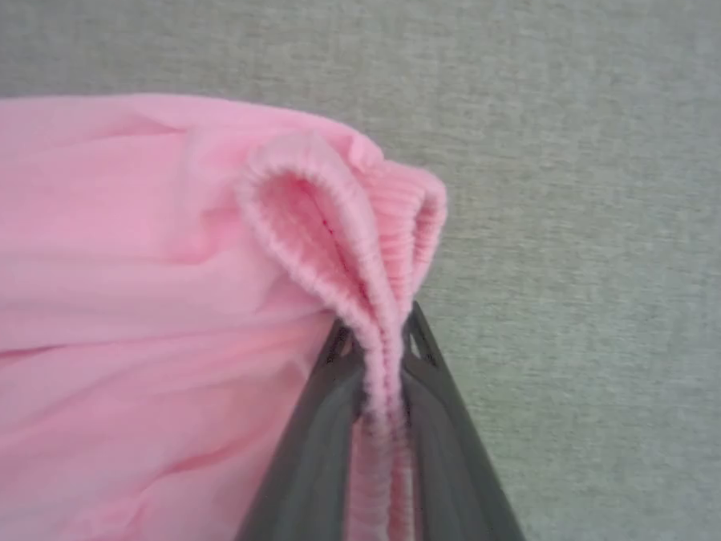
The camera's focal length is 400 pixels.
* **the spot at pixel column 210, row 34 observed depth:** 101 millimeters.
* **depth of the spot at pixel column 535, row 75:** 104 millimeters.
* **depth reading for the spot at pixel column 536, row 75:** 104 millimeters.
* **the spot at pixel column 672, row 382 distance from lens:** 107 millimeters.
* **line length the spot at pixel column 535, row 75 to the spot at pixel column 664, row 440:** 106 millimeters.
